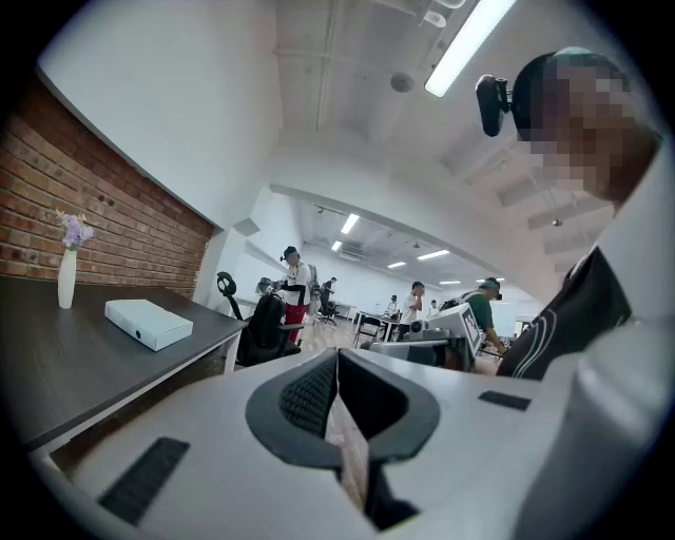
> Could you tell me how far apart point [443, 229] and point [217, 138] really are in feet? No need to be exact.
The distance is about 9 feet.
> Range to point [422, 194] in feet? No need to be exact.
That's 7 feet.
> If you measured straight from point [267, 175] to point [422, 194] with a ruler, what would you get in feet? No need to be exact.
Approximately 7 feet.
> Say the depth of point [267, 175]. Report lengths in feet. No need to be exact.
About 5 feet from the camera.
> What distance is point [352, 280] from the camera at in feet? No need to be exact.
About 17 feet from the camera.
